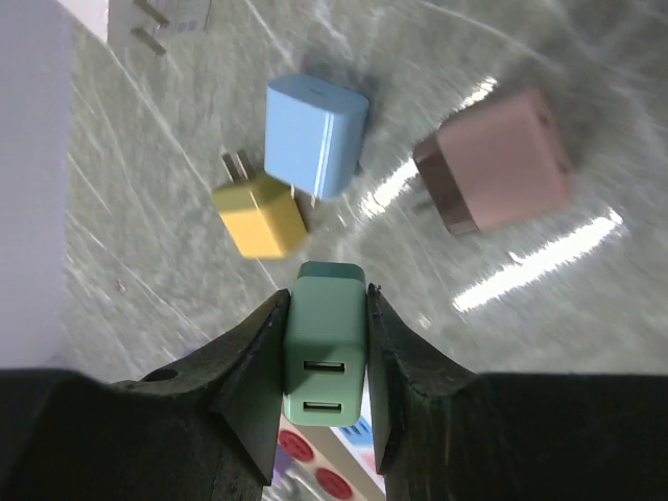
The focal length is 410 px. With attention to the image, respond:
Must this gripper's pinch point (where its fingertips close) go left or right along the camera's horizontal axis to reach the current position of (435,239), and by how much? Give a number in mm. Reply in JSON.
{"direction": "right", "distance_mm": 51}

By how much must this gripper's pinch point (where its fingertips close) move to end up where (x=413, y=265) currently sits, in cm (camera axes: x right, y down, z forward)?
(4.3, -1.0, 6.5)

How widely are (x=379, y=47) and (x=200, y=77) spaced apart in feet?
0.365

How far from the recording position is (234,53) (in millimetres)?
205

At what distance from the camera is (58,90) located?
0.976 ft

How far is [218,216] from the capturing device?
28.3cm

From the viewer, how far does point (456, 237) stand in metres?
0.192

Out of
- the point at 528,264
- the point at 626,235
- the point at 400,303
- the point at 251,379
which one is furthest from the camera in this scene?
the point at 400,303

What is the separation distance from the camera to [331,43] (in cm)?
17.5

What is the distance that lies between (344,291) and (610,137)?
0.105 meters

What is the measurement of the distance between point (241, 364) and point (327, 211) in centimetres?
15.2

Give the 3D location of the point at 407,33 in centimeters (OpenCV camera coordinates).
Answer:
(2.5, -8.3, 15.7)

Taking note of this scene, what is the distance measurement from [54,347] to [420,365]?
2.948 ft

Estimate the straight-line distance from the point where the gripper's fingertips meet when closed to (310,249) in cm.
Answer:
10.4

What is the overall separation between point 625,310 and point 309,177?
0.144 m

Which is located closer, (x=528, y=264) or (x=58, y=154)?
(x=528, y=264)

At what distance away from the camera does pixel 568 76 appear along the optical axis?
0.137m

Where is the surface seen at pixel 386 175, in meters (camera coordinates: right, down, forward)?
(0.021, -0.035, 0.195)

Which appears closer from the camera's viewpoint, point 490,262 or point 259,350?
point 259,350

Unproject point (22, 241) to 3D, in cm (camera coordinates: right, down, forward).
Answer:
(-33.0, -0.7, 41.8)

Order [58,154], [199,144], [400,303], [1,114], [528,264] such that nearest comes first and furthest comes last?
[528,264], [400,303], [199,144], [1,114], [58,154]

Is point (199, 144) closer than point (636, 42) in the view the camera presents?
No

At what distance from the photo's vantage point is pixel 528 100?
127mm

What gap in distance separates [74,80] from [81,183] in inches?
4.23

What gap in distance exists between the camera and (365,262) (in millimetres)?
232

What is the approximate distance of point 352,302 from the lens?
5.01 inches

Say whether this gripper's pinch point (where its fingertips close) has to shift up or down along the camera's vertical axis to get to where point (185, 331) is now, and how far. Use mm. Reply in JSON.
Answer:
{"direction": "down", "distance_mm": 66}
